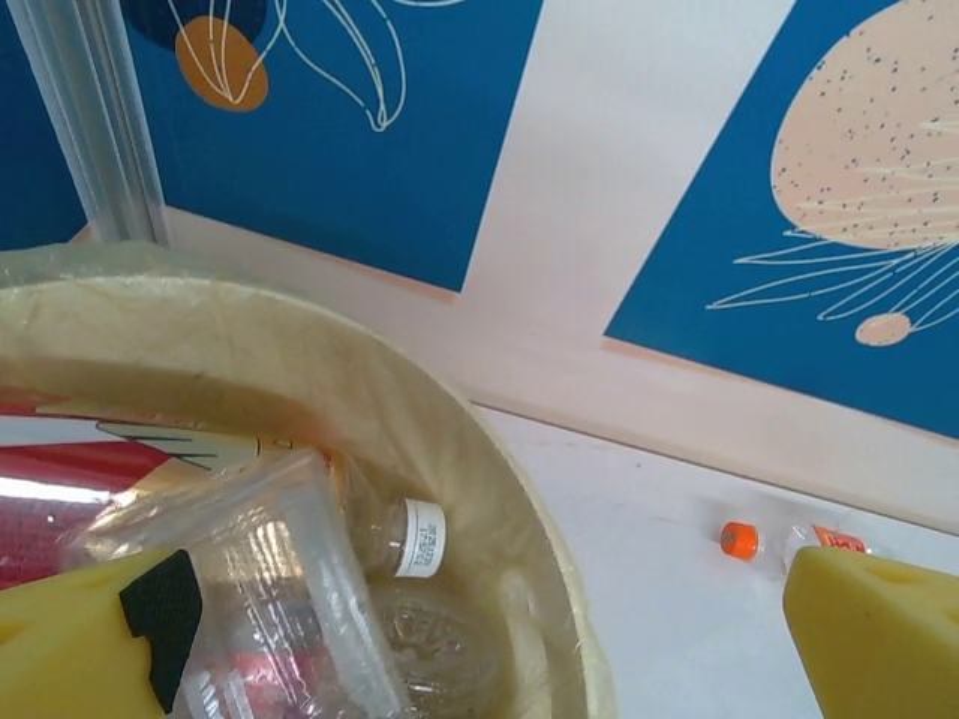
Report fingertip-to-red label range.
Distance from the claw tips to the red label is estimated at 6.4 in.
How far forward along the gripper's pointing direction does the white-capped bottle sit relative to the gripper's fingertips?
The along-axis distance from the fingertips to the white-capped bottle works out to 4.1 in.
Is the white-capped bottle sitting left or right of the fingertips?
In the photo, the white-capped bottle is found to the left of the gripper.
